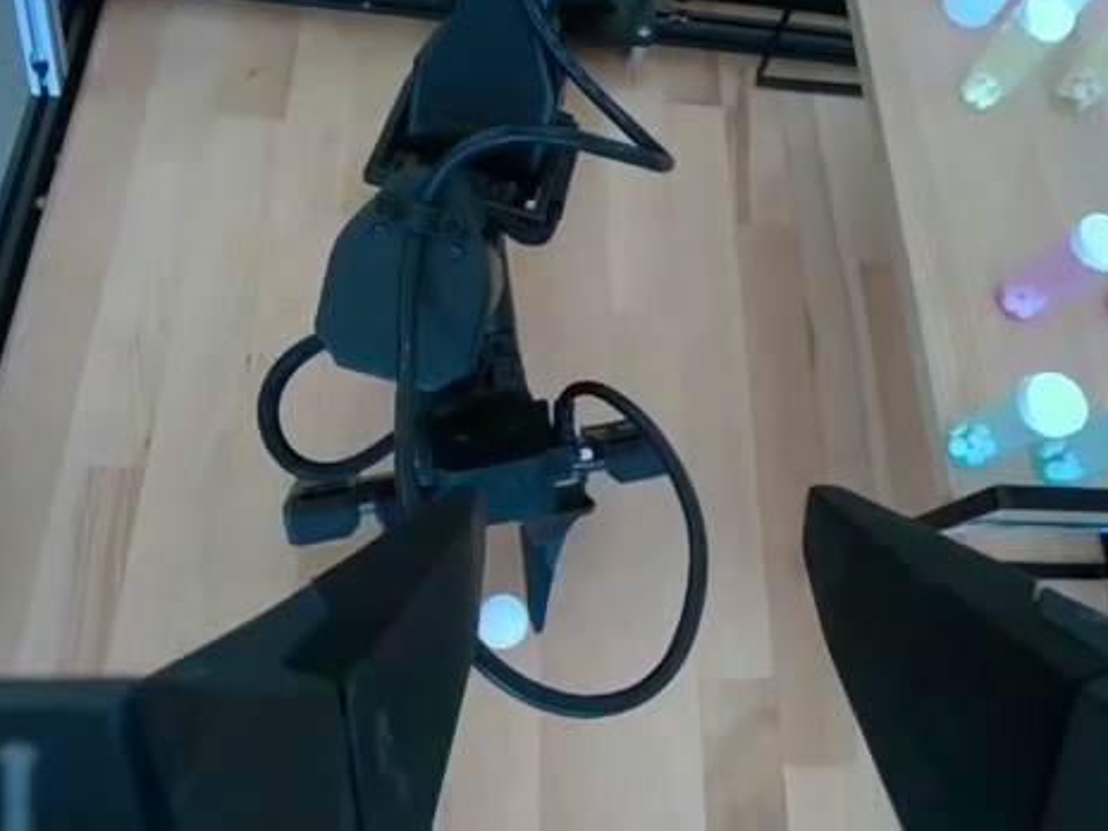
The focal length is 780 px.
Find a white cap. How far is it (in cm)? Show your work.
Position in the image: (1051, 399)
Edge pixels: (1018, 405), (1087, 405)
Size in the image = 1087 - 1018 = 69 px
Actual size ~ 2.8 cm
Depth = focal length * actual size / size in the image = 780 * 2.8 / 69 = 31.7 cm
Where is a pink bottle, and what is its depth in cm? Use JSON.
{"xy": [1094, 249], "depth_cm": 34.6}
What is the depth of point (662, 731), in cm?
44.4
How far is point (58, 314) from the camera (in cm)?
48.5
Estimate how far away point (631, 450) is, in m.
0.374
